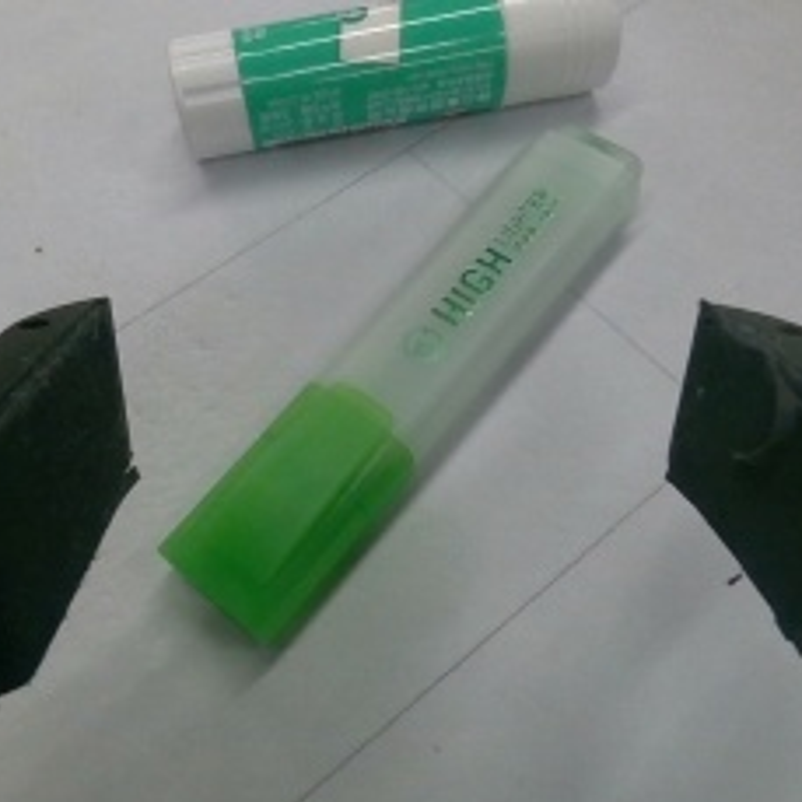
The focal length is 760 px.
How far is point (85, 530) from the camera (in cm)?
9.3
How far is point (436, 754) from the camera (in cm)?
11.8
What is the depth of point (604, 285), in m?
0.154
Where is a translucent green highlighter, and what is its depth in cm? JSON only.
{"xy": [264, 548], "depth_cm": 12.0}
